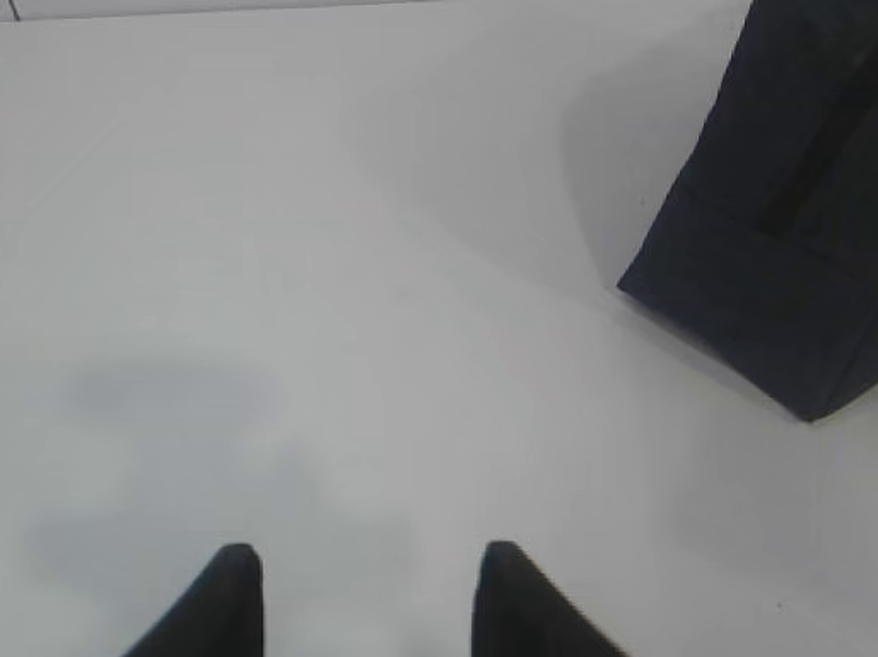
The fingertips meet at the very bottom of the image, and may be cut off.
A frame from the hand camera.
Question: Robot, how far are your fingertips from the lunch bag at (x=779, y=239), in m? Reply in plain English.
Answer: I estimate 0.321 metres.

